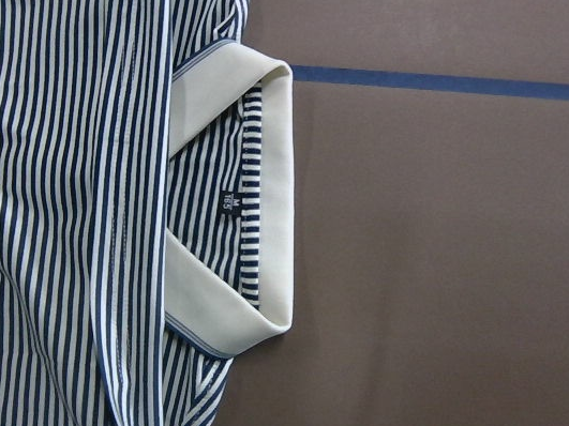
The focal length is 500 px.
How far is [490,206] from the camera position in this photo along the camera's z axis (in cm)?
29.6

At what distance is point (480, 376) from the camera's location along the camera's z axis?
28.9cm

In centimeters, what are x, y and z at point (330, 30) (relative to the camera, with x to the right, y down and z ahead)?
(2.9, -11.4, 30.7)

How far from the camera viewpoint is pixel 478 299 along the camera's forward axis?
0.29 m

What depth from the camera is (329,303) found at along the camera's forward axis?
294 mm

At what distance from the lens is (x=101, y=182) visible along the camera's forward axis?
0.28 metres

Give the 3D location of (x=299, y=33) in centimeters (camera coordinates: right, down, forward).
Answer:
(0.9, -11.2, 30.7)

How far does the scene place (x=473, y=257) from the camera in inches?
11.58

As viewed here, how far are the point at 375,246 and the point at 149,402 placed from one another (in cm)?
15.7

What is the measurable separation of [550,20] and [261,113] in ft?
0.61

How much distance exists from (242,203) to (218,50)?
9.3cm

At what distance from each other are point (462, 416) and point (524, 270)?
0.09 metres

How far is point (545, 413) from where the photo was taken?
28.6 centimetres

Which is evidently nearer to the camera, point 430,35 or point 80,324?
point 80,324

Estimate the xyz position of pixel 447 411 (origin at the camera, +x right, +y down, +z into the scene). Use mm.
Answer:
(93, 113, 288)

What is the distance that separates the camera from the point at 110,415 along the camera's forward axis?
0.27m

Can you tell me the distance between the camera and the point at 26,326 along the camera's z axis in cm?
29.0

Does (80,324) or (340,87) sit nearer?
(80,324)

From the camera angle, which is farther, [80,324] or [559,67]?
[559,67]

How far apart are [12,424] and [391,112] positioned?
290 millimetres
